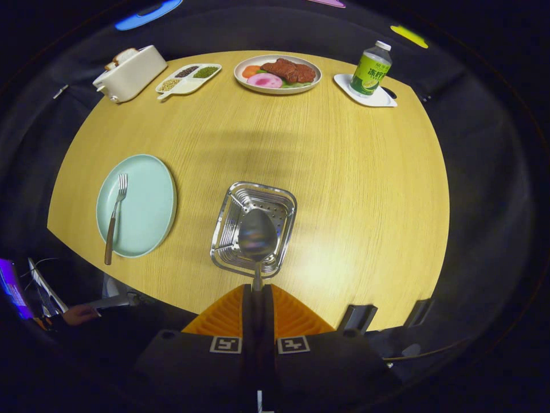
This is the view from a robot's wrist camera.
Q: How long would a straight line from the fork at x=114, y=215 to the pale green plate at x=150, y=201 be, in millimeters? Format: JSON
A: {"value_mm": 96}
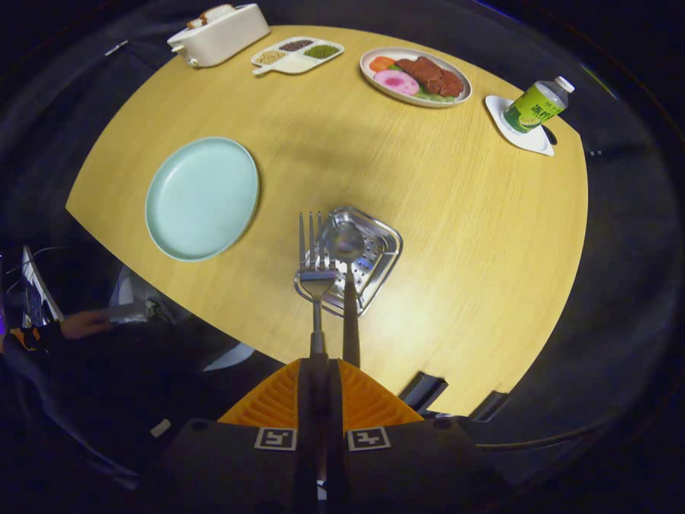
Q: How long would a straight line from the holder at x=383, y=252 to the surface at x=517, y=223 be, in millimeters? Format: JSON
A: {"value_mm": 219}
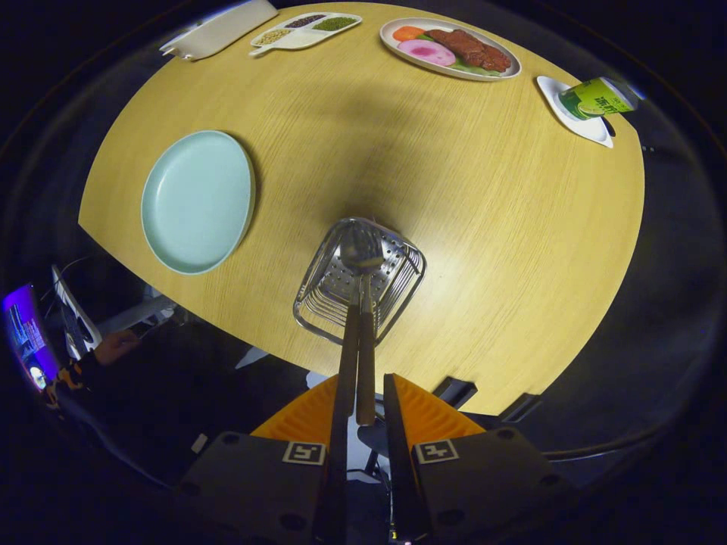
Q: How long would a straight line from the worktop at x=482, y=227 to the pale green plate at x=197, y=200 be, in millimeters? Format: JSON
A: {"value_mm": 356}
